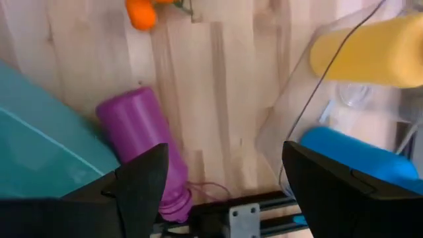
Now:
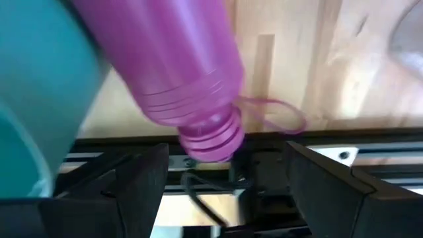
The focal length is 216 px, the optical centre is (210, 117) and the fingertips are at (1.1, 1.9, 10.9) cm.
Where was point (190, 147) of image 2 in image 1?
[163, 212]
